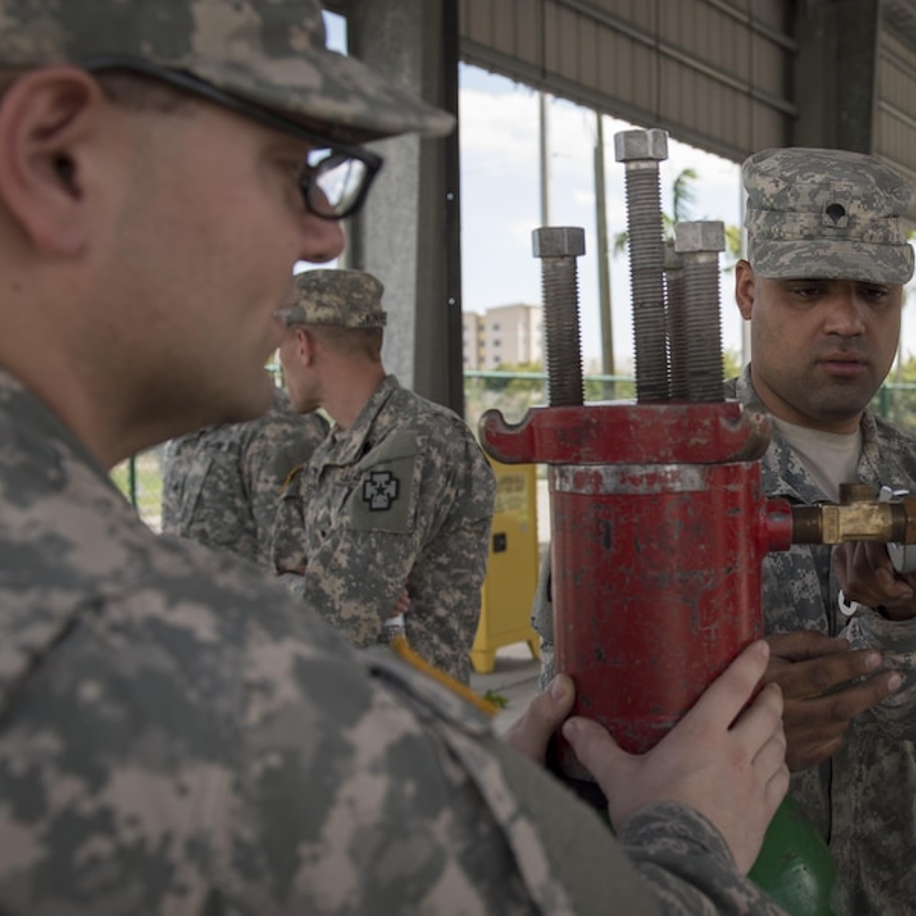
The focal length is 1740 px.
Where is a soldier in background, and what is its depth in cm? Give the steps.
Location: (811, 455)
Endpoints: (803, 148), (863, 913)
Span in pixels = √((863 - 803)² + (913 - 148)²) = 767 px
Actual span ≈ 74.9 cm
Distance = focal length · actual span / span in pixels = 1740 · 74.9 / 767 = 169.9 cm
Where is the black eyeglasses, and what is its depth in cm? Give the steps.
Location: (322, 162)
Endpoints: (89, 60), (368, 193)
Span in pixels = √((368 - 89)² + (193 - 60)²) = 309 px
Actual span ≈ 16.2 cm
Distance = focal length · actual span / span in pixels = 1740 · 16.2 / 309 = 91.2 cm
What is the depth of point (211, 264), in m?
0.864
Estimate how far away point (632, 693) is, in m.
1.099
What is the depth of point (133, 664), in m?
0.793
